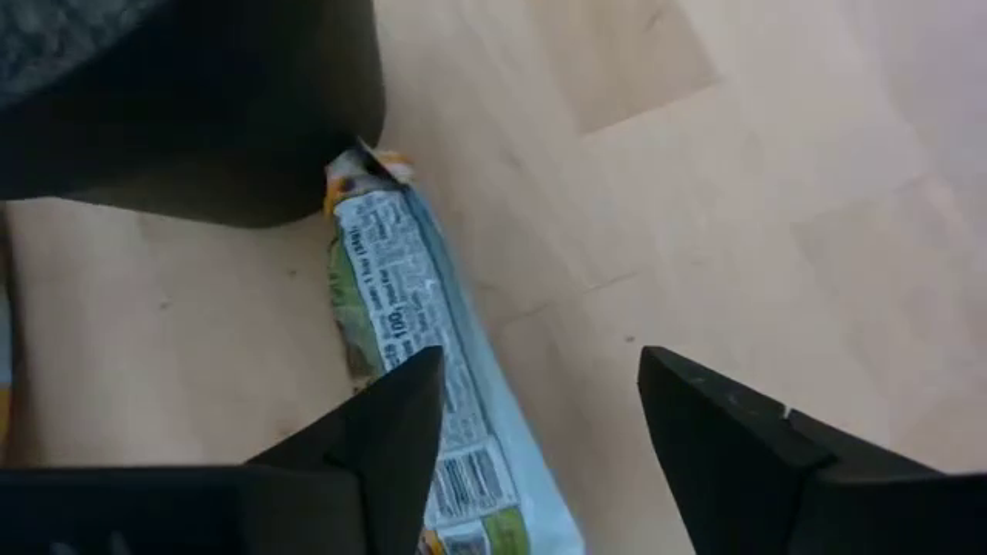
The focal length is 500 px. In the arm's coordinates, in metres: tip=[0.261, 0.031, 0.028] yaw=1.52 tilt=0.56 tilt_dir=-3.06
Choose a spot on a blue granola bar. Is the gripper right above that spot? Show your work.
Blue granola bar: pixel (427, 327)
Where the gripper would land: (543, 367)
Error right in the image ≈ -0.029 m
Error up in the image ≈ 0.010 m
Image right, in the arm's axes = (cos(yaw), sin(yaw)) = (cos(1.52), sin(1.52)) = (0.051, 0.999)
Image up, in the arm's axes = (-sin(yaw), cos(yaw)) = (-0.999, 0.051)
Move = error right · image right + error up · image up = -0.029 · (0.051, 0.999) + 0.010 · (-0.999, 0.051) = (-0.011, -0.028) m
Target = tip + move = (0.261, 0.031) + (-0.011, -0.028) = (0.250, 0.003) m
Distance to move = √((-0.011)² + (-0.028)²) = 0.030 m
Lined up (within 0.02 m)? 0.030 ≥ 0.02, so no
